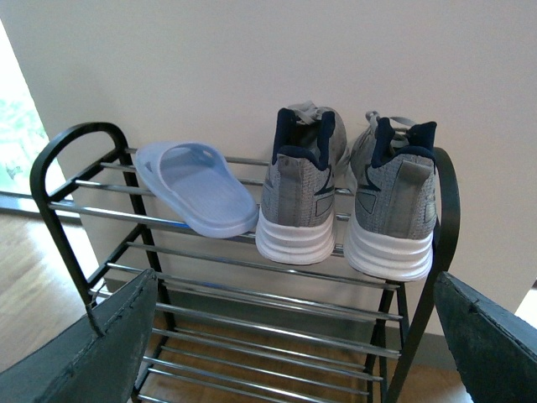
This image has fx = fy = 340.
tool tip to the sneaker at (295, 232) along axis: 18.1 cm
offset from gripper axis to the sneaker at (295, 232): 1.6 cm right / 10.8 cm down
